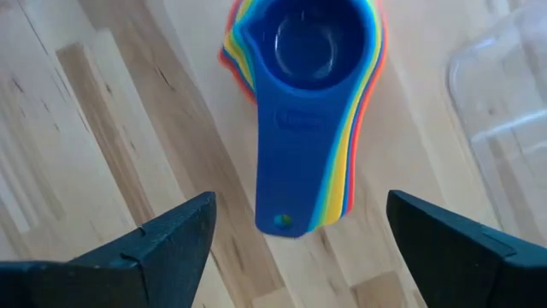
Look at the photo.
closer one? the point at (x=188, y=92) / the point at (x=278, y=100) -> the point at (x=278, y=100)
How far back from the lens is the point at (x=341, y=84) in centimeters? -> 12.8 centimeters
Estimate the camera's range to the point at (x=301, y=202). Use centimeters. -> 14.2 centimeters
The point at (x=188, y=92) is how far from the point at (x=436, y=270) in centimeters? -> 18.4 centimeters
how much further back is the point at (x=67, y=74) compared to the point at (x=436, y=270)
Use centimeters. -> 12.5 centimeters
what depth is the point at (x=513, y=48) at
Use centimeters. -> 19.4 centimeters
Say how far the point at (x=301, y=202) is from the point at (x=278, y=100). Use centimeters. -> 5.2 centimeters
